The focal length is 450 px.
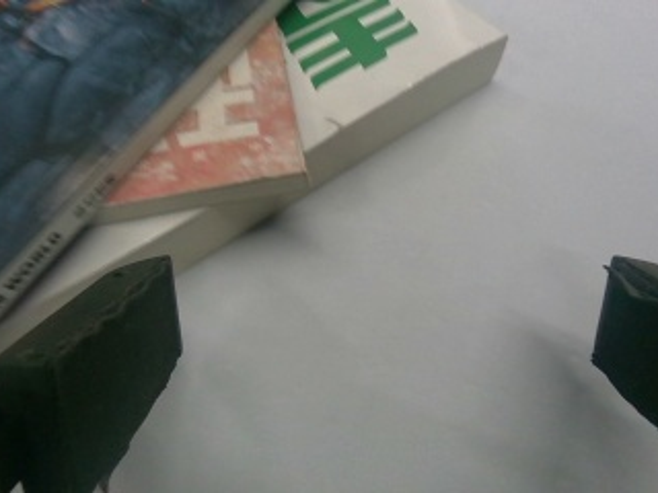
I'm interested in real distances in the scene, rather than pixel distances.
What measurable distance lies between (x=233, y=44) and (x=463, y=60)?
0.065 metres

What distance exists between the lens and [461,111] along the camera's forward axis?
0.140m

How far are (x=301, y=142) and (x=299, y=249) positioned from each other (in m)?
0.028

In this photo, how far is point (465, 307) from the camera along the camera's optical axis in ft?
0.360

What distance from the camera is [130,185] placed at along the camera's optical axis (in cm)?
10.1

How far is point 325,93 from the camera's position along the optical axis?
121 mm

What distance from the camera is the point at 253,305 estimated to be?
0.368 feet

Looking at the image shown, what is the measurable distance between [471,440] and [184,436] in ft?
0.206

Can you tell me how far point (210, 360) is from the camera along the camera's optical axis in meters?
0.106

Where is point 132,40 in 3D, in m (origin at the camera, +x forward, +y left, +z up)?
(0.113, 0.049, 0.052)

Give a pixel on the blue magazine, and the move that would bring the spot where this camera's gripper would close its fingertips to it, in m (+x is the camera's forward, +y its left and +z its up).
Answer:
(33,114), offset (-0.010, 0.079, 0.036)

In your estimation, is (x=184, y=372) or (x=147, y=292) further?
(x=184, y=372)

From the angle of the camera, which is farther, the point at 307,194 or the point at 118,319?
the point at 307,194

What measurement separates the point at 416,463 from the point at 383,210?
6.4cm

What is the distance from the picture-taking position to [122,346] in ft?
0.228

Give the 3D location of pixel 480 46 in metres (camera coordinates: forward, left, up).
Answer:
(0.128, -0.044, 0.059)

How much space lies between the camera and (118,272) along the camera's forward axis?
0.080m

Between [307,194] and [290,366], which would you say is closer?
[290,366]
